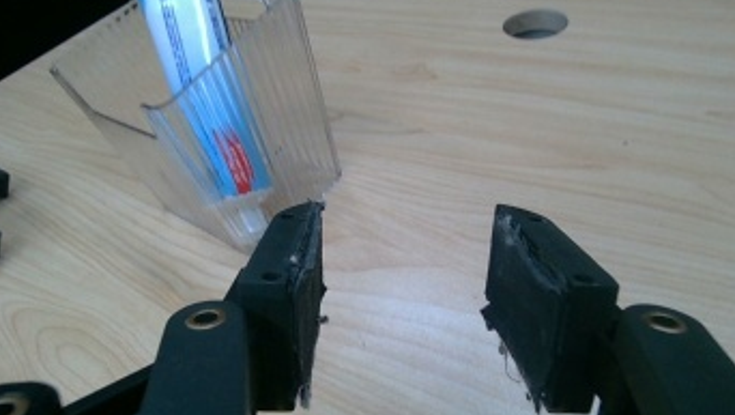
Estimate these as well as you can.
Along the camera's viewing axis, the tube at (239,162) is nine inches out.
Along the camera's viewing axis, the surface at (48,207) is fourteen inches out.
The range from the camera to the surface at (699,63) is twelve inches.
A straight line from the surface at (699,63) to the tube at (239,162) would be twelve inches long.
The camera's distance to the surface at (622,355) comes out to three inches.
